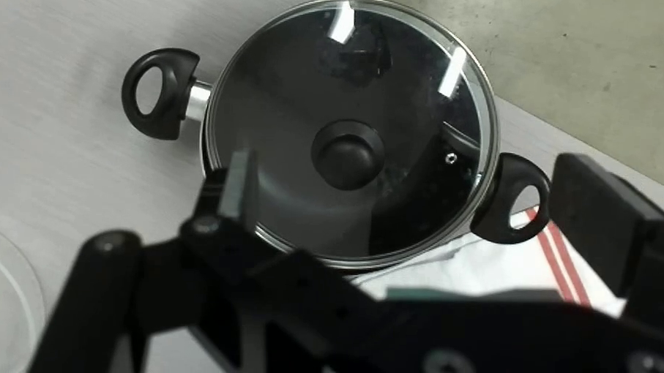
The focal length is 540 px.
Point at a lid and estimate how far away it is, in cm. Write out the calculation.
Position in the image: (354, 93)
Edge pixels: (275, 20), (437, 240)
Apparent size = √((437 - 275)² + (240 - 20)²) = 273 px
Physical size ≈ 24.2 cm
Depth = focal length × physical size / apparent size = 540 × 24.2 / 273 = 47.9 cm
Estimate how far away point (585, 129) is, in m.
1.466
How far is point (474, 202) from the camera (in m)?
0.462
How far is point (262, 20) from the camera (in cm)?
54.5
